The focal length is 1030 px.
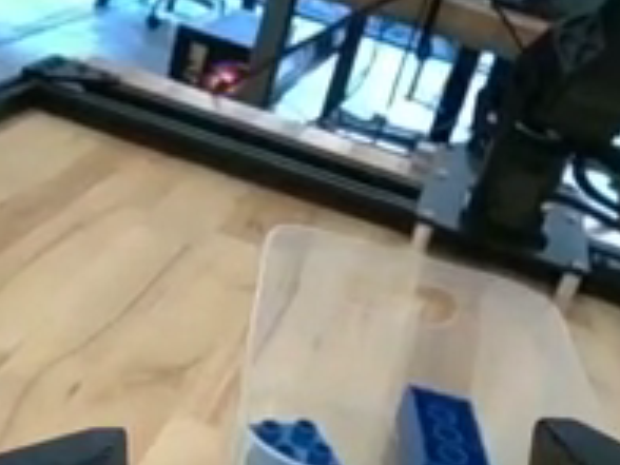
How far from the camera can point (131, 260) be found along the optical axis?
59.1 cm

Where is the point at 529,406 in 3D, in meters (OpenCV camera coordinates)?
(0.110, 0.088, 0.521)

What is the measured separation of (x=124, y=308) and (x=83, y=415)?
4.16 inches

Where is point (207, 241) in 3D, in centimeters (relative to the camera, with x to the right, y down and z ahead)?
(-6.6, 0.6, 64.5)

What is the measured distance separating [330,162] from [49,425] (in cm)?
42.1

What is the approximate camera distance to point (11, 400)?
17.09 inches

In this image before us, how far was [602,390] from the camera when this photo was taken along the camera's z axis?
61.7 centimetres

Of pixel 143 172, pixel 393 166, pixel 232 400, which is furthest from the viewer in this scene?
pixel 393 166

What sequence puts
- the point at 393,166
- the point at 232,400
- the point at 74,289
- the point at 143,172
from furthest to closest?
the point at 393,166 → the point at 143,172 → the point at 74,289 → the point at 232,400

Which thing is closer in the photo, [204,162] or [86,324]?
[86,324]

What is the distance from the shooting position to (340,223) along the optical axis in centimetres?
74.5

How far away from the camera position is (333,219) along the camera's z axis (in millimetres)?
747

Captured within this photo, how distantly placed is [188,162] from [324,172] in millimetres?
104

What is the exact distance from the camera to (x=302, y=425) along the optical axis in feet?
1.423

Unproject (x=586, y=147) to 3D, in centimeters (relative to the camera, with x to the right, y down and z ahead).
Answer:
(19.1, -5.8, 73.2)

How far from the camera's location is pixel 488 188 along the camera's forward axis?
0.750m

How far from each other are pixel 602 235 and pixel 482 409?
32.4cm

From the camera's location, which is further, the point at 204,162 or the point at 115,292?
the point at 204,162

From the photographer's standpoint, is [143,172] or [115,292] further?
[143,172]

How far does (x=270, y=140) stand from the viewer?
0.804 m

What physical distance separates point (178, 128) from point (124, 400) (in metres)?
0.360

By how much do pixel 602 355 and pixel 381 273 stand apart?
5.89 inches

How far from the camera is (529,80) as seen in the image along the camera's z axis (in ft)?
2.371
